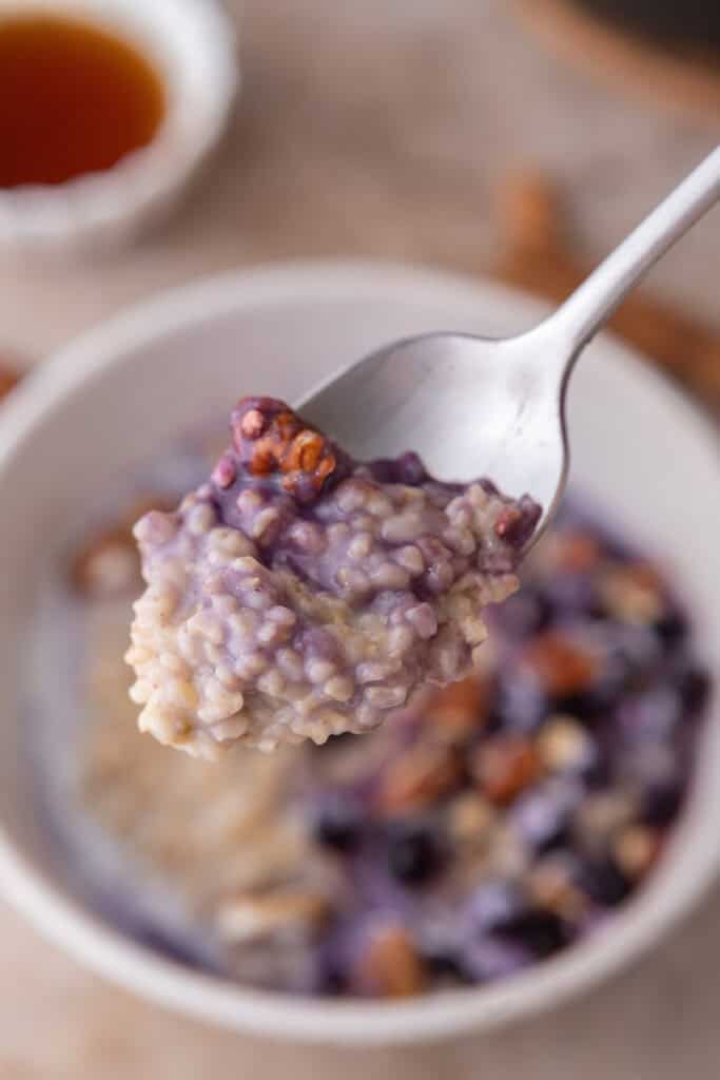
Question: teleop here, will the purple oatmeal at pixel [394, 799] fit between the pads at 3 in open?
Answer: No

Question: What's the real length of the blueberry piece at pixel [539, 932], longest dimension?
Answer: 0.5 in

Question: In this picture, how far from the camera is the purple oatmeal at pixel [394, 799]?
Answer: 17.2 in

